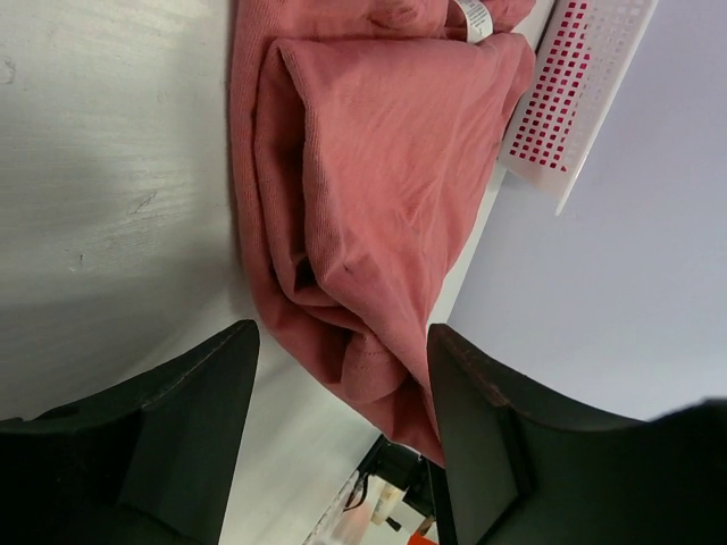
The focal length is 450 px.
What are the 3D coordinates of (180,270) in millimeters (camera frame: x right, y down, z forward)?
(-55, -3, 136)

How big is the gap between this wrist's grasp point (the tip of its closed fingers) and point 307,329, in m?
0.04

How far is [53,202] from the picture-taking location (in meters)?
0.09

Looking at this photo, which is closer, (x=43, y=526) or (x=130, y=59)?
(x=43, y=526)

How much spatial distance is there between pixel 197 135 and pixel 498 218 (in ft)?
2.59

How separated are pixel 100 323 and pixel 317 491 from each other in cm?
38.6

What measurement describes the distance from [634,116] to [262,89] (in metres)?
0.79

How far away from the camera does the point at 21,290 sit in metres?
0.09

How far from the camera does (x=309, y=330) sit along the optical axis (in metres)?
0.18

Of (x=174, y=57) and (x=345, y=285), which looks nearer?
(x=174, y=57)

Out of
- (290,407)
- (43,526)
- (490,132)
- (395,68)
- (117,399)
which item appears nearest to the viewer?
(43,526)

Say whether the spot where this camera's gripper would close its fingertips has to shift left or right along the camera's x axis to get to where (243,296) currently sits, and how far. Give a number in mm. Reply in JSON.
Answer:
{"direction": "left", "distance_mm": 40}

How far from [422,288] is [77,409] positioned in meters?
0.17

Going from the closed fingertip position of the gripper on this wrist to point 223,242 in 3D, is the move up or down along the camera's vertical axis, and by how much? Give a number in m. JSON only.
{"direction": "up", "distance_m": 0.029}

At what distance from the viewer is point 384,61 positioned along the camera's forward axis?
14.8cm

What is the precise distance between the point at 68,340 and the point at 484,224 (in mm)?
800

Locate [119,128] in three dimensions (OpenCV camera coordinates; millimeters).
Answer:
(-54, -34, 99)

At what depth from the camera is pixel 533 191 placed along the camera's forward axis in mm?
806

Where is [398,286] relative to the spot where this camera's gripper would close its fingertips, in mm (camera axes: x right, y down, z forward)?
(23, -14, 46)

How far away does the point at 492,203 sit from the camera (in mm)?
788

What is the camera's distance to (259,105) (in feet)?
0.43

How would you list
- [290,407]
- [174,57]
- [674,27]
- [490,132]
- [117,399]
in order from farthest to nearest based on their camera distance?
[674,27] > [490,132] > [290,407] > [174,57] > [117,399]

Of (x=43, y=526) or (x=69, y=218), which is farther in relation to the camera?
(x=69, y=218)

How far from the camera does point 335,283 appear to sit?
0.526 feet

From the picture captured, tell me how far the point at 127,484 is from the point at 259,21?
11.3 centimetres

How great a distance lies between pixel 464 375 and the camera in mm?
102

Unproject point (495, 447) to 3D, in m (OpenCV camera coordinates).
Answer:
(0.025, 0.031, 0.081)
